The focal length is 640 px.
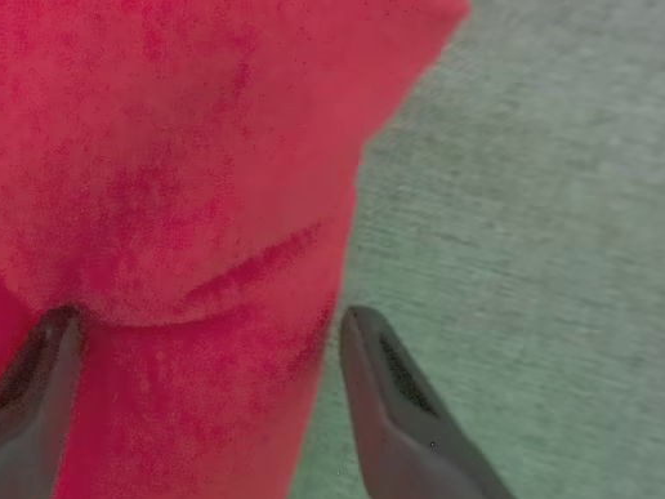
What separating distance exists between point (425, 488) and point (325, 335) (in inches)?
1.49

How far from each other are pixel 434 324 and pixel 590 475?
0.04 meters

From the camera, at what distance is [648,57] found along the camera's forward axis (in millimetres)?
117

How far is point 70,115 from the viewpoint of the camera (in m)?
0.09

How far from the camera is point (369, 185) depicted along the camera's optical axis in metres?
0.11

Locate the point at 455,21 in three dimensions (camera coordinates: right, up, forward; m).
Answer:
(0.020, 0.037, 0.108)

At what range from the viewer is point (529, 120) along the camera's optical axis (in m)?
0.11

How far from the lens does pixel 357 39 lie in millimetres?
97

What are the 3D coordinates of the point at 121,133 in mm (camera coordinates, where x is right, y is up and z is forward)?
(-32, 18, 93)

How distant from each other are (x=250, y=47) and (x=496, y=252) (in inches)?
2.17

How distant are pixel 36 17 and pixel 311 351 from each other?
0.07 meters

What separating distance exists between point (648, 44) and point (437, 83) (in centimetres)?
3.6

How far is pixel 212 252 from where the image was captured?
0.323 feet

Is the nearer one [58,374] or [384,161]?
[58,374]

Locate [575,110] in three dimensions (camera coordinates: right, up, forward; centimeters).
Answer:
(4.0, 2.3, 11.5)

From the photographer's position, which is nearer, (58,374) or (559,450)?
(58,374)

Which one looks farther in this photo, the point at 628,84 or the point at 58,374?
the point at 628,84

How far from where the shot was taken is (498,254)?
116mm

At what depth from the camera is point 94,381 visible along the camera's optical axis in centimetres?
10.5

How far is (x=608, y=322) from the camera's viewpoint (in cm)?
12.1
